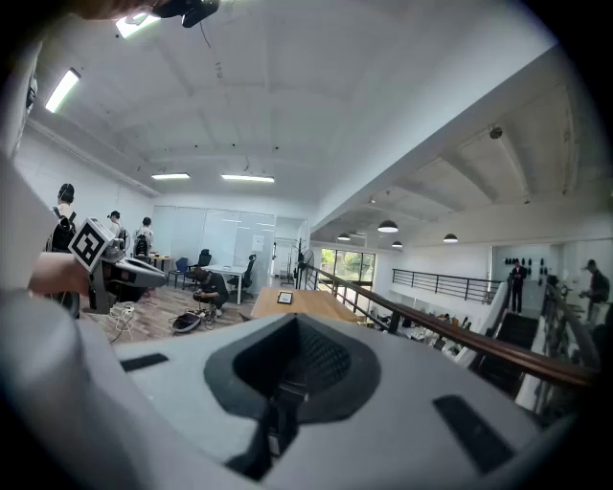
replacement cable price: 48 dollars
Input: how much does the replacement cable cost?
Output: 48 dollars
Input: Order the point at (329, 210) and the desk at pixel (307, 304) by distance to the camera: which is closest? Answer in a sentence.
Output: In this photo, of the point at (329, 210) and the desk at pixel (307, 304), the one closer to the camera is the desk at pixel (307, 304).
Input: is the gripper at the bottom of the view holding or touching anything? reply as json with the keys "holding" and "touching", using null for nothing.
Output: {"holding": null, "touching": null}
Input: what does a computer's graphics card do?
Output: it processes and renders the images that get shown on the screen.
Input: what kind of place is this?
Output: it looks like the upper floor of an open office or workshop with white walls and a railing over a lower level.
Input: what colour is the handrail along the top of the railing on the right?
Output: brown
